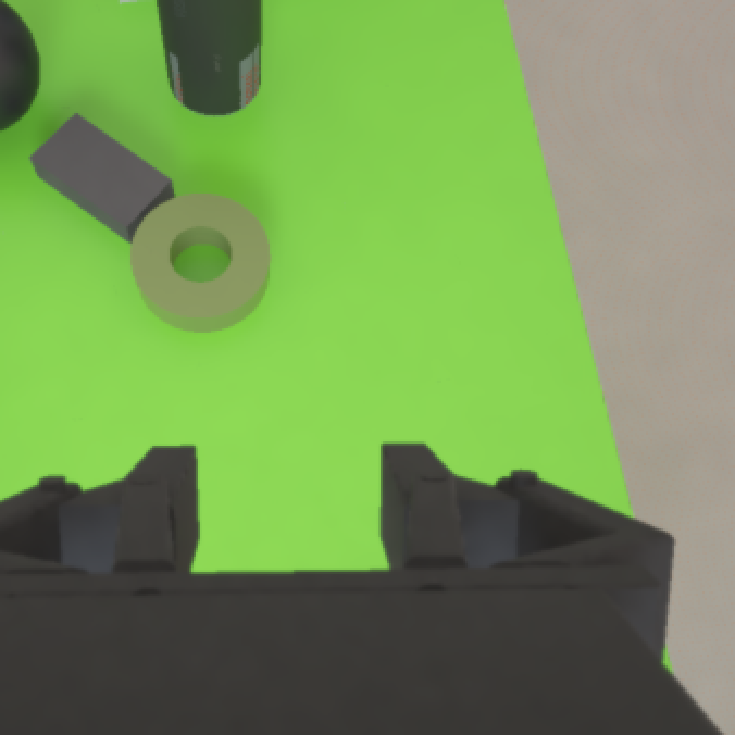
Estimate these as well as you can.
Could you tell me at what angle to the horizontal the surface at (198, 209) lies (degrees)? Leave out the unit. 0
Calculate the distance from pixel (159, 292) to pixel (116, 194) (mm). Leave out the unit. 61
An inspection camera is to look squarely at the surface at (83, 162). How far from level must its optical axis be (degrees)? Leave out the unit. 90
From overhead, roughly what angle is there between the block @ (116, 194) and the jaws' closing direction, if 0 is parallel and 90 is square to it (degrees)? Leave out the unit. 38
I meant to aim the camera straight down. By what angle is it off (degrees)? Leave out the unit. 21
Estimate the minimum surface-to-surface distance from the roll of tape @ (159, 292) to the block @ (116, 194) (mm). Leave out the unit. 4
